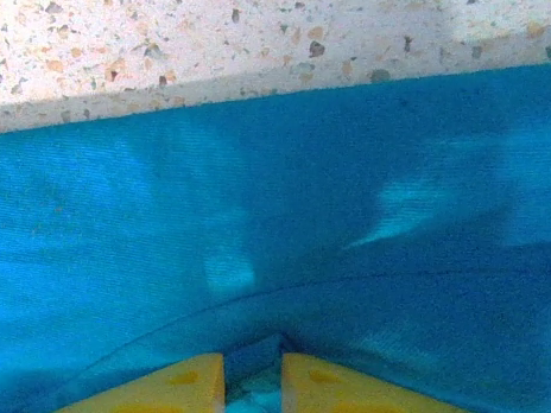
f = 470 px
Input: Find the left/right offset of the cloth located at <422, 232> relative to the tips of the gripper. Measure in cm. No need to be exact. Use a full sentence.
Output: The lateral shift required before the jaws line up with the cloth located at <422, 232> is 3 cm right.
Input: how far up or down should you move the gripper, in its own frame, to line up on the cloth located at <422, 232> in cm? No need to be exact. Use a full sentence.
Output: Seen from the wrist camera, the cloth located at <422, 232> sits off the gripper axis vertically, at 3 cm up.
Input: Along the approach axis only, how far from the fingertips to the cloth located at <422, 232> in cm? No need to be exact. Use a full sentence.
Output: For the fingertips to be even with the cloth located at <422, 232>, the arm must advance 1 cm.
